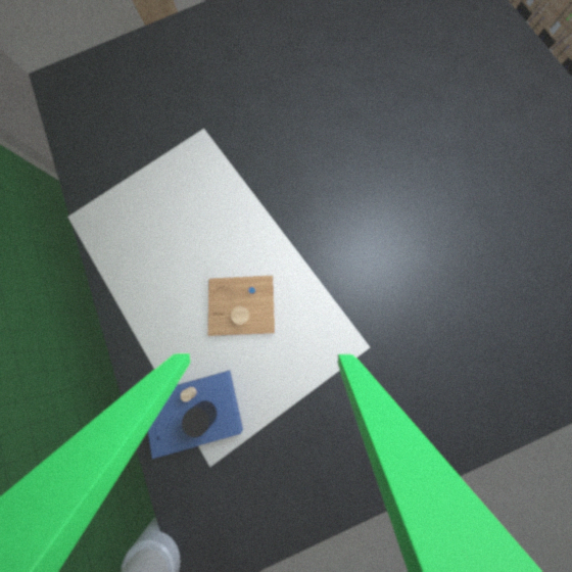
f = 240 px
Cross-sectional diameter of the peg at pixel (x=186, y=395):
1.9 cm
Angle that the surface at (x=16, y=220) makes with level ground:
90 deg
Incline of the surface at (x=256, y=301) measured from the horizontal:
0 deg
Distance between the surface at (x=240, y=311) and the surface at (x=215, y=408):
17.4 cm
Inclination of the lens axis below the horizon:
80 deg
